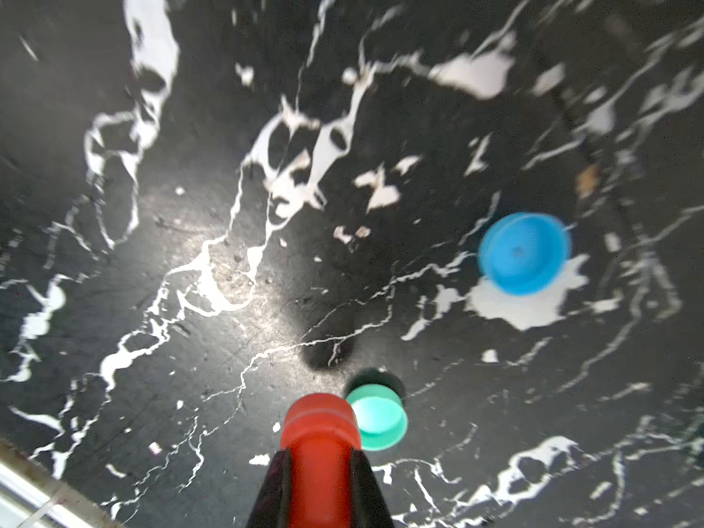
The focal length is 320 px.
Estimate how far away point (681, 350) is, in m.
0.124
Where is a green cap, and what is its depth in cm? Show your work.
Position in the image: (375, 402)
Endpoints: (368, 384), (389, 447)
Size in pixels = √((389 - 368)² + (447 - 384)²) = 66 px
Physical size ≈ 2.8 cm
Depth = focal length · physical size / size in pixels = 320 · 2.8 / 66 = 13.6 cm
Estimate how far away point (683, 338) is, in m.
0.122
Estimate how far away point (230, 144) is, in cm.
10.4
